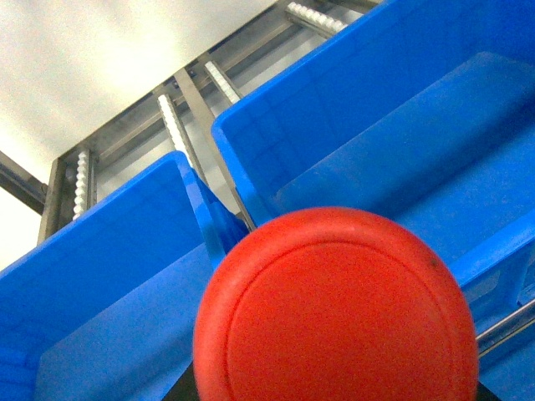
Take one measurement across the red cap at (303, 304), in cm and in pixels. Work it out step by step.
Actual size ≈ 5.4 cm
Edges: (201, 304), (466, 304)
Size in pixels = 466 - 201 = 265 px
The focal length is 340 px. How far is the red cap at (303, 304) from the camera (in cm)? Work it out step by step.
Distance = focal length · actual size / size in pixels = 340 · 5.4 / 265 = 6.9 cm
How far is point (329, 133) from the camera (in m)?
0.489
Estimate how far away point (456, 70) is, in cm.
50.5
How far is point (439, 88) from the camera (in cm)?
50.1
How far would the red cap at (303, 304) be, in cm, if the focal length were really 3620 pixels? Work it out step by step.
Distance = focal length · actual size / size in pixels = 3620 · 5.4 / 265 = 73.8 cm
